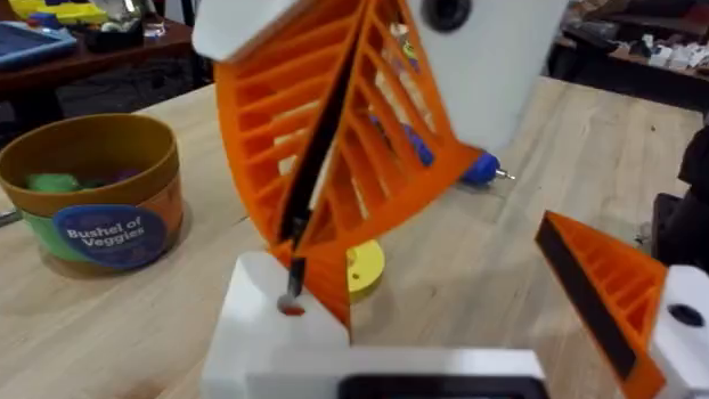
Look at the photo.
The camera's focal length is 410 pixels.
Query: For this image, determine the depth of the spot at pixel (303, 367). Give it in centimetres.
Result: 9.8 cm
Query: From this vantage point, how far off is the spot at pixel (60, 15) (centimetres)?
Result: 141.0 cm
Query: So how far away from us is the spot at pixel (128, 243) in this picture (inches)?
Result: 13.9 in
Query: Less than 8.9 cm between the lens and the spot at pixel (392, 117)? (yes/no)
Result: No
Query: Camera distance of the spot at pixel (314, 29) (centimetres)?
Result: 12.8 cm
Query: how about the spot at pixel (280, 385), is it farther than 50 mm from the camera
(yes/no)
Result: Yes
